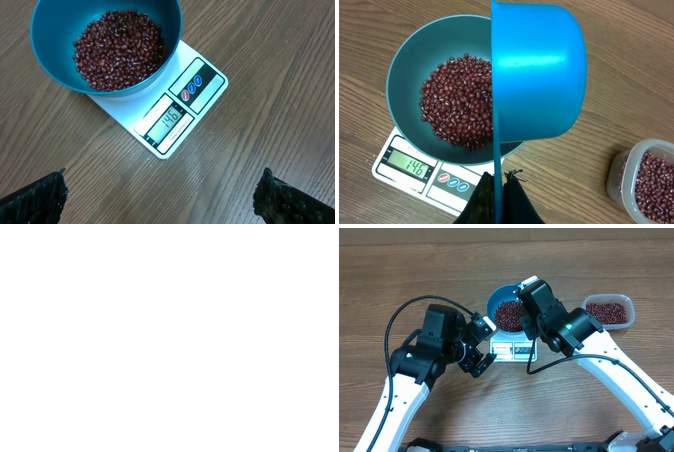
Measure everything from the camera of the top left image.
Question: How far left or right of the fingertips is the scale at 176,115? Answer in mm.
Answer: Right 17 millimetres

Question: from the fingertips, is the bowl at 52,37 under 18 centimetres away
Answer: No

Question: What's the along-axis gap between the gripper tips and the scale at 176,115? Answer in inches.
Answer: Approx. 7.1 inches

